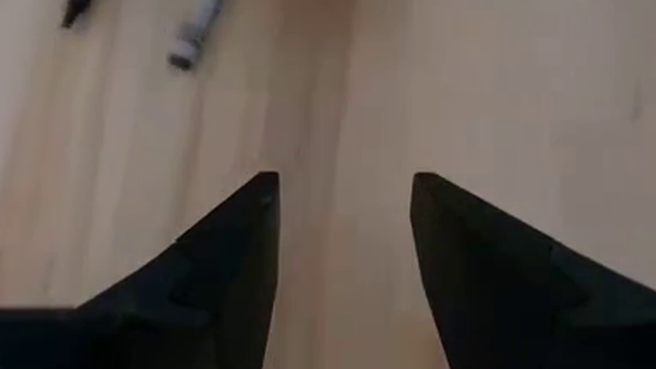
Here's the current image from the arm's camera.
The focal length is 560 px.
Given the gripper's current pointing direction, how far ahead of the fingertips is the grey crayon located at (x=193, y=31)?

9.6cm

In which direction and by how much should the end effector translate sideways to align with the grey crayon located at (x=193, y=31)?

left by 5.0cm

